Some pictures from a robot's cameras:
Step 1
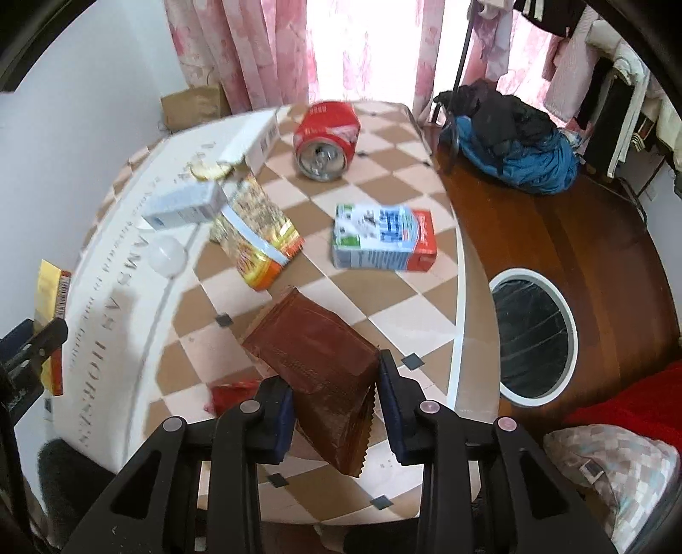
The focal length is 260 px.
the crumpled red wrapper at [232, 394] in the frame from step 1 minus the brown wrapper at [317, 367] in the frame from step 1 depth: 1.5 inches
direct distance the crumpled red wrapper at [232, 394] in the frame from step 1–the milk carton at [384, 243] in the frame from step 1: 6.0 inches
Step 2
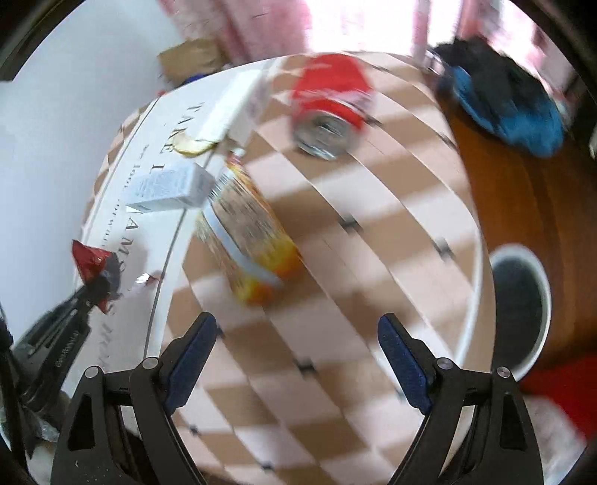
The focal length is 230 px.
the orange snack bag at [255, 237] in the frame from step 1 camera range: 8.2 inches
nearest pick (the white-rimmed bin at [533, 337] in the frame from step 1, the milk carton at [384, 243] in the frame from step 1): the milk carton
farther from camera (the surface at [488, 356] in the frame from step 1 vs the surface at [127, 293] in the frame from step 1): the surface at [127, 293] in the frame from step 1
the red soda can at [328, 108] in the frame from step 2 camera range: 5.7 inches
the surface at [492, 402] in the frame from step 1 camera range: 6.9 inches
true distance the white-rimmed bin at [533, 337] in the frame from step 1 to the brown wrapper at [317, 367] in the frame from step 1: 22.5 inches
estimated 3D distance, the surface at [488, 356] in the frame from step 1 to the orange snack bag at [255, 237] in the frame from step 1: 8.7 inches
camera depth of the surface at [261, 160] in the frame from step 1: 11.4 inches
